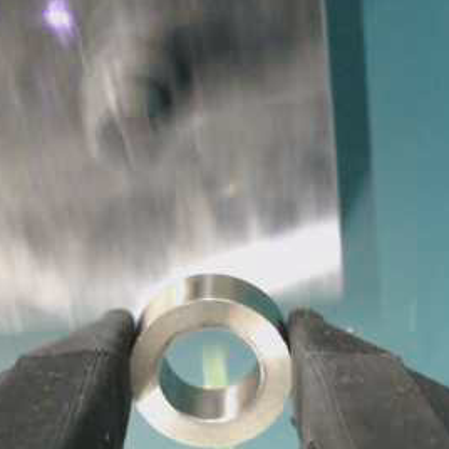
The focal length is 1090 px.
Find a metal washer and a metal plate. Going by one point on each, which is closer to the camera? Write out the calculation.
Metal washer: at (201, 418), depth ≈ 16.3 cm
Metal plate: at (4, 116), depth ≈ 21.5 cm
Compare the depths: 16.3 < 21.5
Closer to the camera: metal washer
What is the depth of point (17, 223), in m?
0.22
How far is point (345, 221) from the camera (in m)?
0.25
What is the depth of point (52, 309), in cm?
22.9
